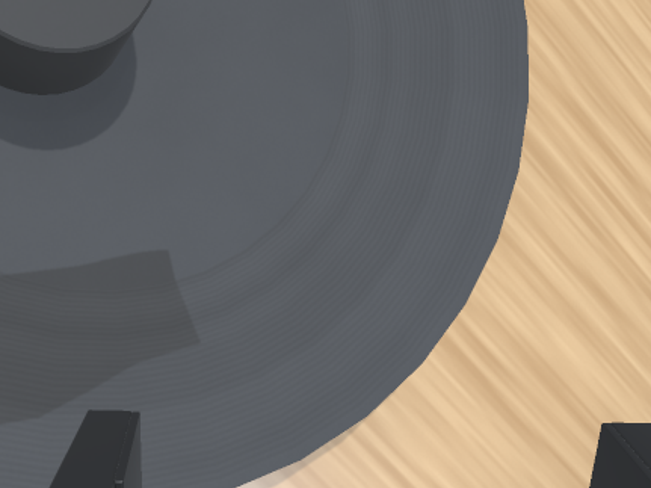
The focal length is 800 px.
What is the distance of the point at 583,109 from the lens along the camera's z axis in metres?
0.299

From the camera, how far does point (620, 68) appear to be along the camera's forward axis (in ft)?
1.013

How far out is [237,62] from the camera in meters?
0.235

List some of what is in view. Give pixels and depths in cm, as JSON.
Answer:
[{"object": "plate", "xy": [44, 227], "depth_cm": 20.3}]

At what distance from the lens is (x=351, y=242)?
0.238 meters

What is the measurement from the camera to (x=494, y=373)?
26.8 centimetres

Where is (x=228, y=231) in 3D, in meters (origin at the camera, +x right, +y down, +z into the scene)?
(-0.027, -0.003, 0.227)

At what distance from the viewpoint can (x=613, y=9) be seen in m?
0.311

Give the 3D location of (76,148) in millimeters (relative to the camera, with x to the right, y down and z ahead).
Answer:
(-67, -26, 210)

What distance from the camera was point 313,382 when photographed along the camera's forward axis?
0.221 metres

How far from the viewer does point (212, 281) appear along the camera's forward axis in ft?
0.727
